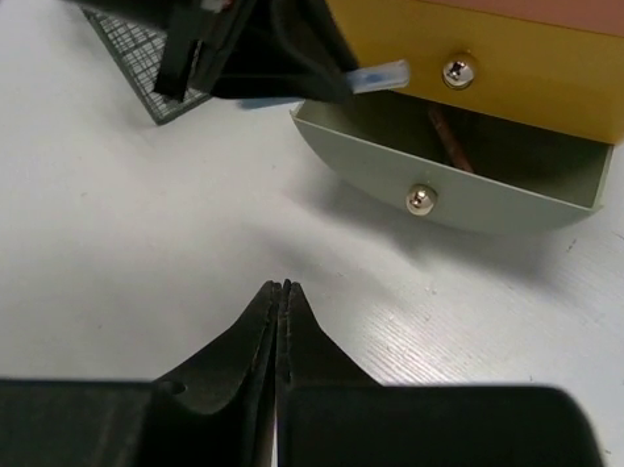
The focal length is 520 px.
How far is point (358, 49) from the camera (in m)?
0.358
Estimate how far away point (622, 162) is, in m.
0.433
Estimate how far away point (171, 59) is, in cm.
21.6
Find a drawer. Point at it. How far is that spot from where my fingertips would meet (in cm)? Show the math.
Where the fingertips would meet: pixel (282, 295), depth ≈ 14.9 cm
Drawer: pixel (539, 178), depth ≈ 37.8 cm
Ahead = object depth - fingertip depth = 37.8 - 14.9 = 22.9 cm
Right of the fingertips ≈ 17.9 cm
Down from the fingertips ≈ -6.1 cm
Distance = √(ahead² + right² + down²) = √(22.9² + 17.9² + (-6.1)²) = 29.7 cm
